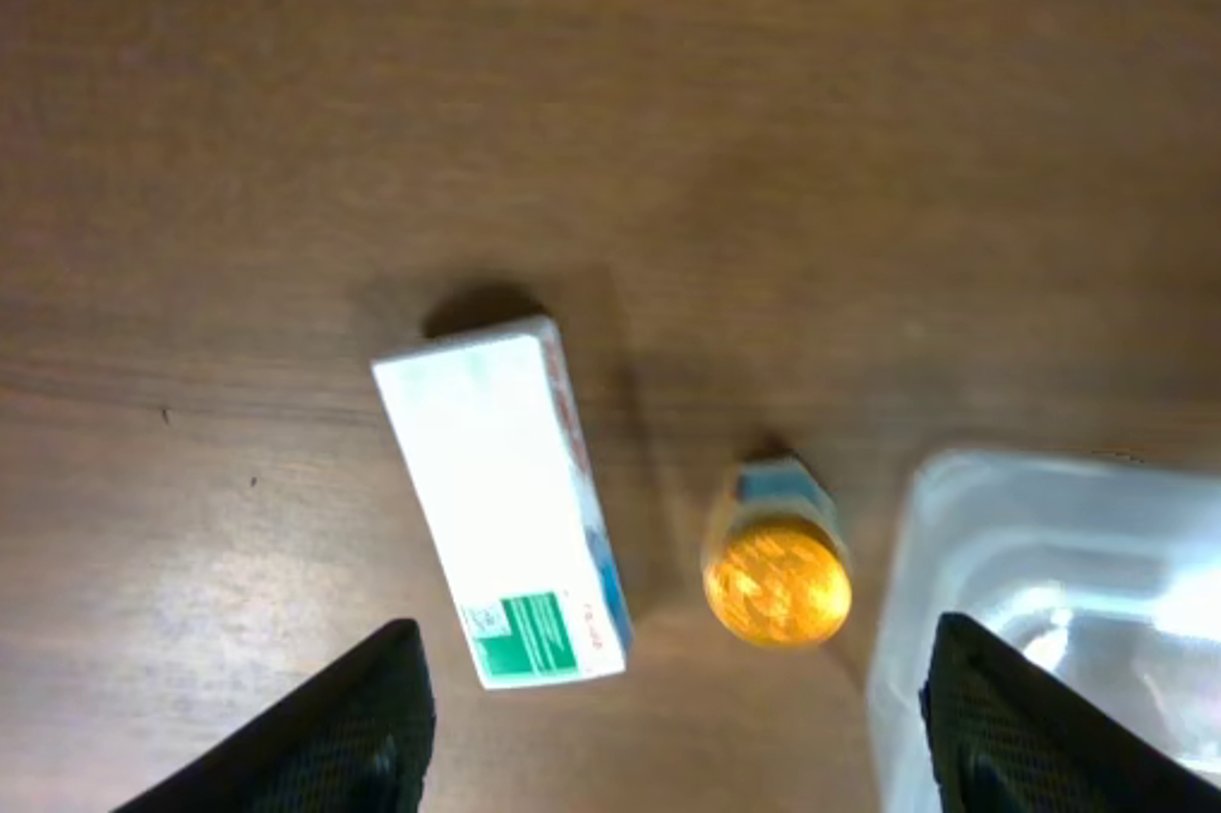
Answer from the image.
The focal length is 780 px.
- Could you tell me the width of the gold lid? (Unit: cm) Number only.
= 4.1
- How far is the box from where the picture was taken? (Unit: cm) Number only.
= 23.6
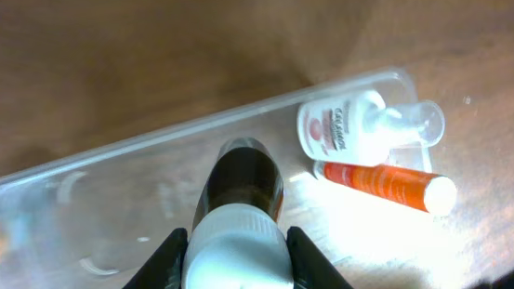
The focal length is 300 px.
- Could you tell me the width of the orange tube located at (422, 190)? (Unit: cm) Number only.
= 2.5
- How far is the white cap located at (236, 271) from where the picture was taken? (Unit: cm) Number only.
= 7.8
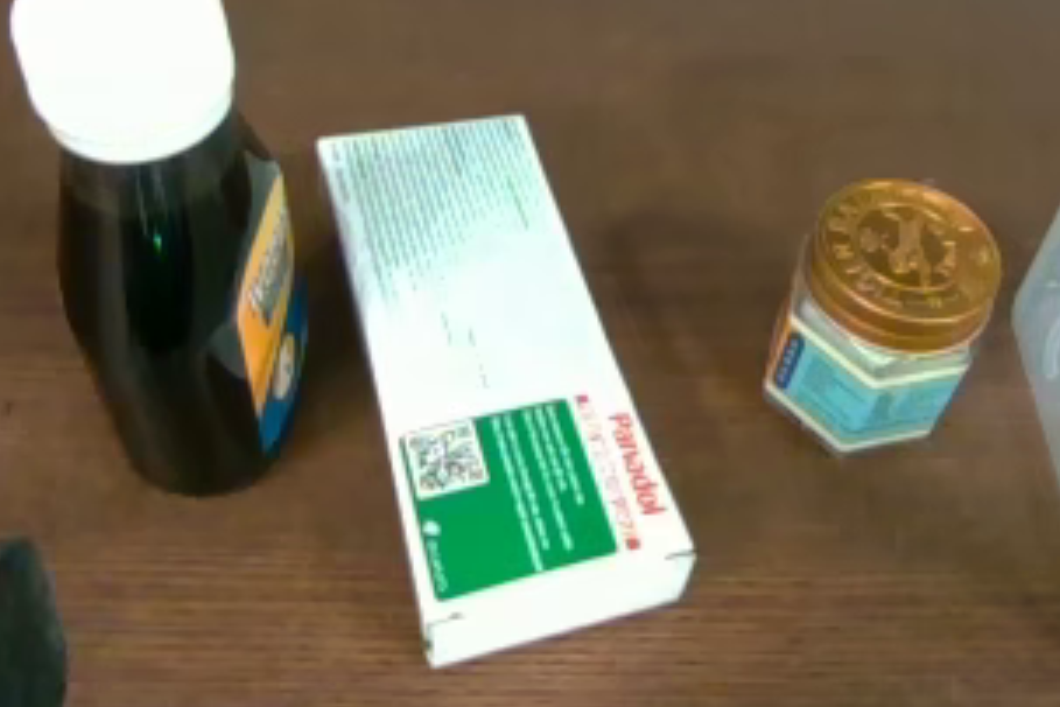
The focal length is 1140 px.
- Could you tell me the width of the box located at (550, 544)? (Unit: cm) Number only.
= 4.7
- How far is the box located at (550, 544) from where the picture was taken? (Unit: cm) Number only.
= 20.7
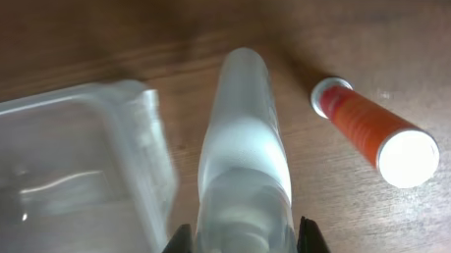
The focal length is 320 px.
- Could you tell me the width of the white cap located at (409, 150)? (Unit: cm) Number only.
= 2.6
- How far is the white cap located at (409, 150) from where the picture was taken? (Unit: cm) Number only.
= 13.9
